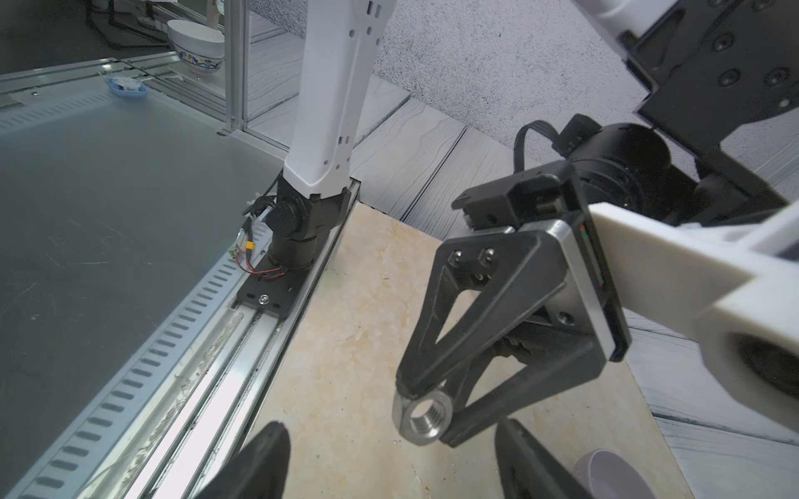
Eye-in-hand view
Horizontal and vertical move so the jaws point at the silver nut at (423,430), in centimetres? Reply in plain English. I'd say 1.2 centimetres right and 2.8 centimetres down.
